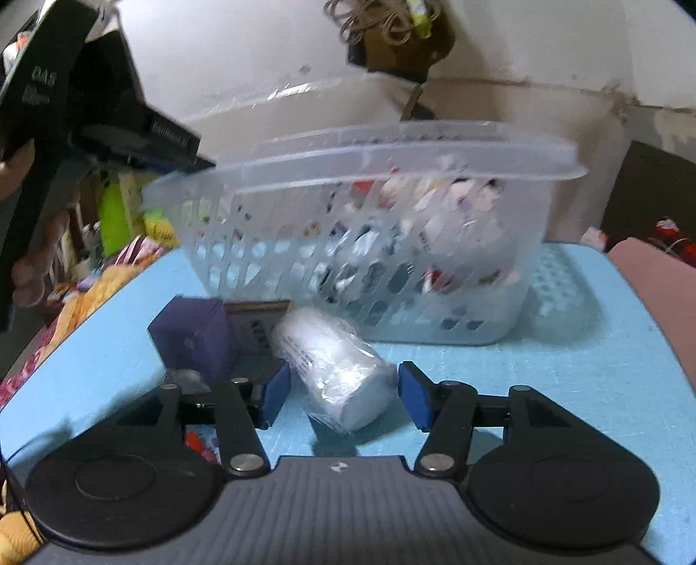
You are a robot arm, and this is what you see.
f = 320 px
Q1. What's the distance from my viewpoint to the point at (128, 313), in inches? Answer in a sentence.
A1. In this image, the depth of the point at (128, 313) is roughly 12.0 in.

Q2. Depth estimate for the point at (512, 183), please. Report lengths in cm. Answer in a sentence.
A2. Relative to the camera, the point at (512, 183) sits at a depth of 14.1 cm.

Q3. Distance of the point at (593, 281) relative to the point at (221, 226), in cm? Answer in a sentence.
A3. The distance separating the point at (221, 226) and the point at (593, 281) is roughly 30.8 cm.

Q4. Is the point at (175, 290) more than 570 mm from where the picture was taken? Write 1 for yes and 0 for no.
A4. 0

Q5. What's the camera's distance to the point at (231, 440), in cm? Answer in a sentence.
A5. From where the picture was taken, the point at (231, 440) is about 6.4 cm away.

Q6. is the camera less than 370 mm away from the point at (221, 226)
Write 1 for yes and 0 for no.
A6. 1

